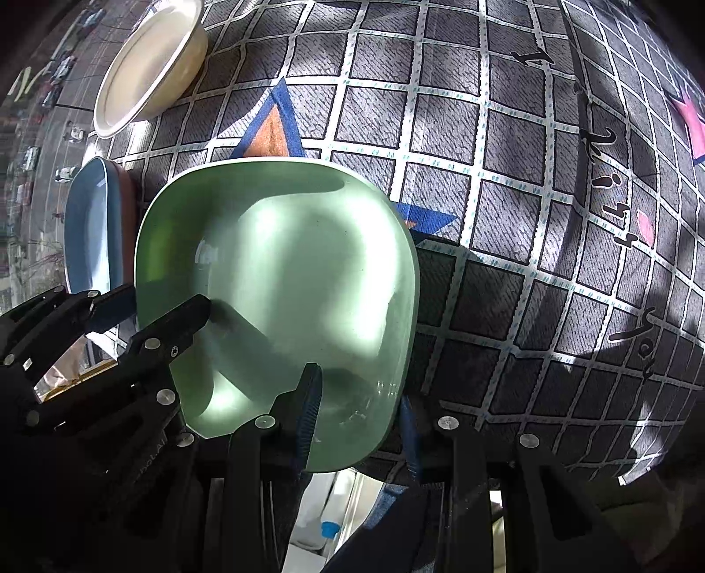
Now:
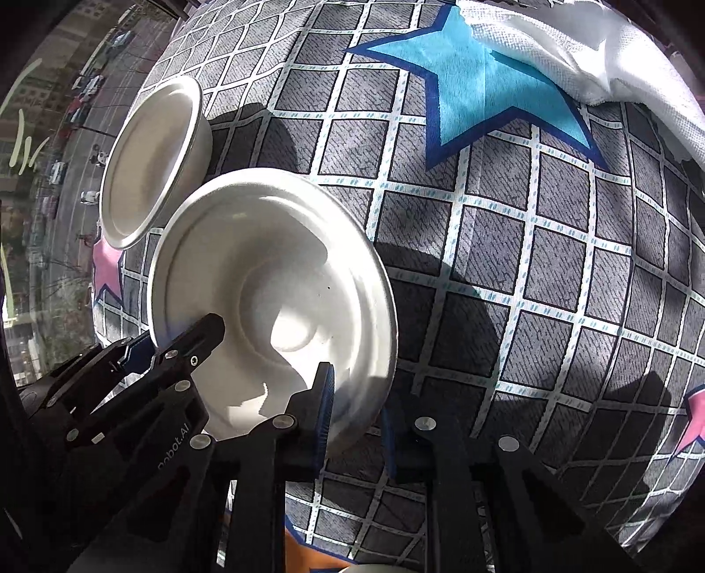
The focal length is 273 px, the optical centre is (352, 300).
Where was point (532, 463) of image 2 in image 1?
on the gripper
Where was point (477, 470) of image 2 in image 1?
on the gripper
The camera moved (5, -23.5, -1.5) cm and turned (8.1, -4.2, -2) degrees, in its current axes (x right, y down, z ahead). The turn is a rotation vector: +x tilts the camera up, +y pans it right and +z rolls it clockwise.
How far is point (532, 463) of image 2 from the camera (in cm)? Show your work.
In image 1: it moves with the camera, so can't triangulate
Depth by eye ≈ 5.3 cm
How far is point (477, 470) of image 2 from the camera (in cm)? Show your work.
In image 1: it moves with the camera, so can't triangulate
Depth by eye ≈ 6.1 cm
